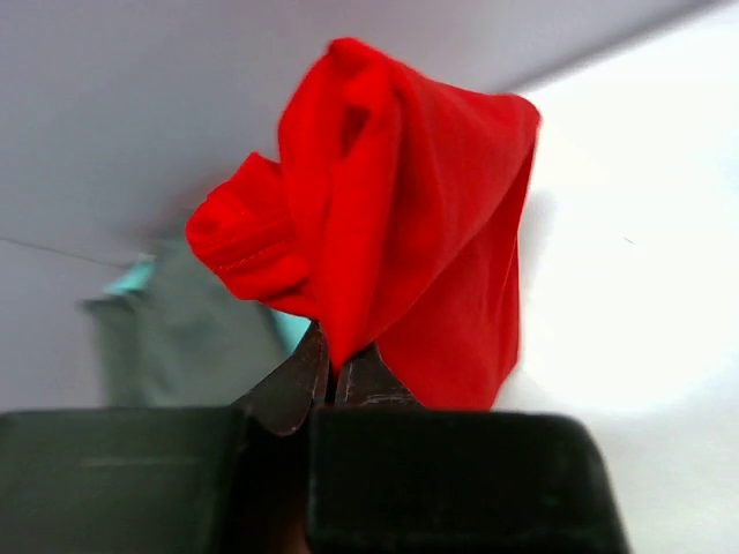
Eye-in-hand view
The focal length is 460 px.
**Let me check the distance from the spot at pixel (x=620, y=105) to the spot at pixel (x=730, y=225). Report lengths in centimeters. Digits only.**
13.3

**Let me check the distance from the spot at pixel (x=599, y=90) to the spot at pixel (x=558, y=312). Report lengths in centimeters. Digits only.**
20.3

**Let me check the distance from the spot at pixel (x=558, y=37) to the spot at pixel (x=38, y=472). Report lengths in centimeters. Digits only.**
44.4

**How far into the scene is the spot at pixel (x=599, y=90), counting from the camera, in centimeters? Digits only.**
40.1

